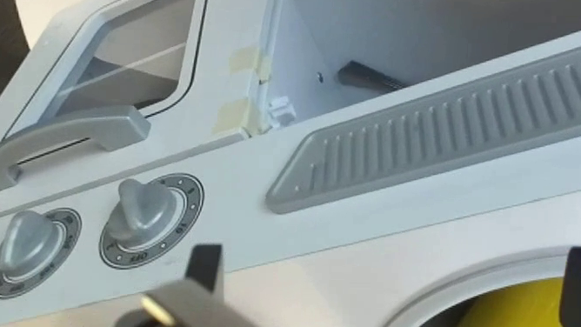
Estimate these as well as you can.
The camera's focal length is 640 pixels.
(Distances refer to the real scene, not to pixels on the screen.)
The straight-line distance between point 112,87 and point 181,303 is 369 mm.
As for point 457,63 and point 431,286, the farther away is point 457,63.
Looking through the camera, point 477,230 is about 215 mm away.
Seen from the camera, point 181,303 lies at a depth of 116 mm.
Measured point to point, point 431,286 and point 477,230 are 35 mm apart.
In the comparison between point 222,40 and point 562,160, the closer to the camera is point 562,160.
